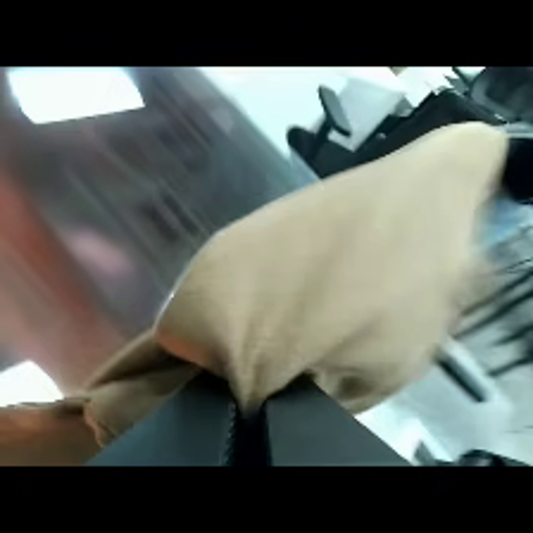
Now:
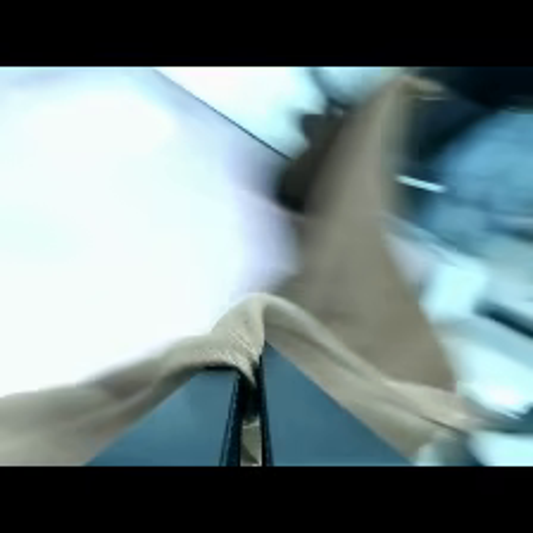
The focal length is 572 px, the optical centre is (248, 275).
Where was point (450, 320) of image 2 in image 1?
[410, 358]
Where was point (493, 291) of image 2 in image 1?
[446, 340]
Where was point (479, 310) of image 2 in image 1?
[433, 355]
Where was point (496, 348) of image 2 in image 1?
[443, 394]
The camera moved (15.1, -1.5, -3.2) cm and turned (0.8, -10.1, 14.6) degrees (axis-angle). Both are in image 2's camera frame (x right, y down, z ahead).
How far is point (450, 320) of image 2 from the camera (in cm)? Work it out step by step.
In image 1: (410, 358)
Lens distortion: small
With the camera's turn undone = (410, 358) rotated by (-0.8, 10.1, -14.6) degrees = (544, 312)
Parallax in x = 544 - 450 = 94 px
Pixels from centre = 544 - 248 = 296 px
Depth = (focal length * move right - pixels from centre * move ahead) / parallax = (572 * 15.1 - 296 * (-3.2)) / 94 = (8637.2 - (-947.2)) / 94 = 9584.4 / 94 = 102.0 cm
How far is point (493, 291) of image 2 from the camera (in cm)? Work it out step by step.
In image 1: (446, 340)
Lens distortion: small
With the camera's turn undone = (446, 340) rotated by (-0.8, 10.1, -14.6) degrees = (579, 284)
Parallax in x = 579 - 493 = 86 px
Pixels from centre = 579 - 248 = 331 px
Depth = (focal length * move right - pixels from centre * move ahead) / parallax = (572 * 15.1 - 331 * (-3.2)) / 86 = (8637.2 - (-1059.2)) / 86 = 9696.4 / 86 = 112.7 cm
